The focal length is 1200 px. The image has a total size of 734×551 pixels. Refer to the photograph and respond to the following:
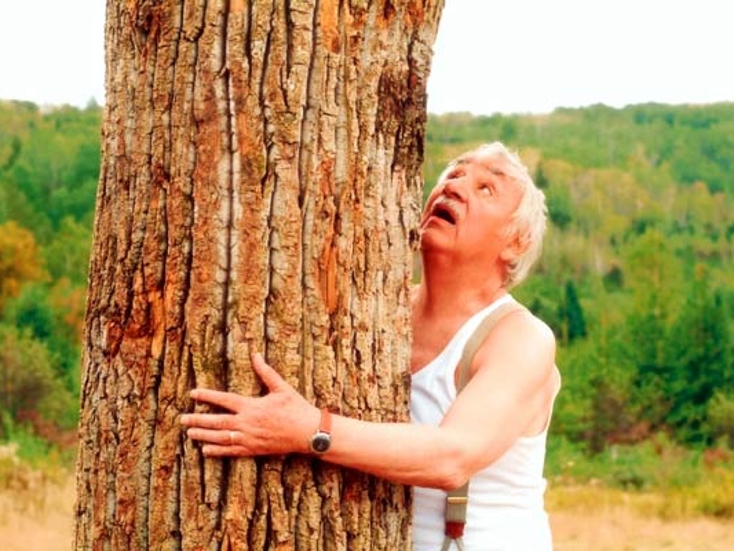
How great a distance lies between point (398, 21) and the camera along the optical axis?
2.80m

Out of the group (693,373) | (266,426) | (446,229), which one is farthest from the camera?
(693,373)

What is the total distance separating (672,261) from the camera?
61233mm

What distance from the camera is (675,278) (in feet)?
192

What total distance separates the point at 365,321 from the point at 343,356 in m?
0.10

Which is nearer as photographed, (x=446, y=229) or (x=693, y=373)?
(x=446, y=229)

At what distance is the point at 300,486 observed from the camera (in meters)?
2.67

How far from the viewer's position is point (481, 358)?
9.97 feet

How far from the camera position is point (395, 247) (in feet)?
9.32

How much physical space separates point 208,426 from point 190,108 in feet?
2.28

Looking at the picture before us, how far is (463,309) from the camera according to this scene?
3.32 metres

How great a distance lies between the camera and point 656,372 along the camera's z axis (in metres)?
38.5

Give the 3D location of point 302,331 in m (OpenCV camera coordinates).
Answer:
(-0.14, 0.12, 2.67)

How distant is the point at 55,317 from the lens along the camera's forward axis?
46187mm

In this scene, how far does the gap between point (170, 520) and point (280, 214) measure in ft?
2.35

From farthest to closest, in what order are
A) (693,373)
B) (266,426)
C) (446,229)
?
(693,373) > (446,229) > (266,426)

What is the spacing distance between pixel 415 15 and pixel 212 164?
24.5 inches

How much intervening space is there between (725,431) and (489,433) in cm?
3862

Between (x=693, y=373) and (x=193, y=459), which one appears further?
(x=693, y=373)

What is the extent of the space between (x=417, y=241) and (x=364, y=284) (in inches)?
9.6

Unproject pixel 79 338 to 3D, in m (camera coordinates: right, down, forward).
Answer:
(-10.92, 2.38, 45.71)

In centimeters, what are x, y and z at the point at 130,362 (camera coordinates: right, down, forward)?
(-53, 20, 271)

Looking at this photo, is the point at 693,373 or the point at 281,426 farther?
the point at 693,373
